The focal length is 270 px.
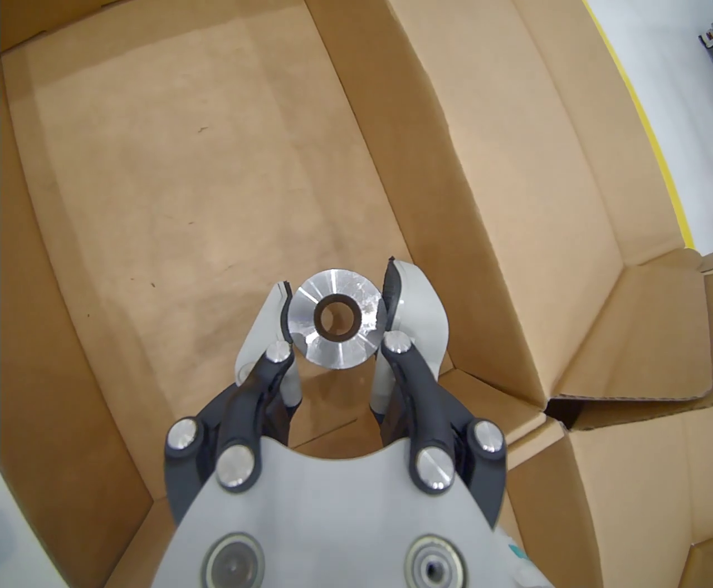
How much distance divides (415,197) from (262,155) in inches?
3.85

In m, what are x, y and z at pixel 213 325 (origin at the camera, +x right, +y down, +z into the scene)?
(-0.080, 0.025, 0.157)

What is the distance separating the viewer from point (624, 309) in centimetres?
15.8

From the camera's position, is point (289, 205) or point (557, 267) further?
point (289, 205)

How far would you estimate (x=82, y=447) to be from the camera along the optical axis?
4.74 inches

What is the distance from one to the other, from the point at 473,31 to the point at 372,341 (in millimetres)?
187

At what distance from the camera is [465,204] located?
11.7 centimetres

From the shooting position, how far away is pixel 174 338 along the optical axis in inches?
6.05

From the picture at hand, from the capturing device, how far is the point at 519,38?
0.193m

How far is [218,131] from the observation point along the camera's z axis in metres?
0.160

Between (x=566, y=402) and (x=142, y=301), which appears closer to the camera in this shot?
(x=566, y=402)

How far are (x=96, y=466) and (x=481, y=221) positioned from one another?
0.220m

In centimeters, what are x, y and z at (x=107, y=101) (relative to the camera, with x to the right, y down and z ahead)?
(-14.7, -11.2, 15.1)

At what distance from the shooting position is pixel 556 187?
15.5 centimetres

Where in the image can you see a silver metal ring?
[335,317]

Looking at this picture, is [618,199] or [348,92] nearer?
[348,92]

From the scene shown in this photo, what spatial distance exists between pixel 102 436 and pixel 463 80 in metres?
0.264

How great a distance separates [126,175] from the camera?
15.2cm
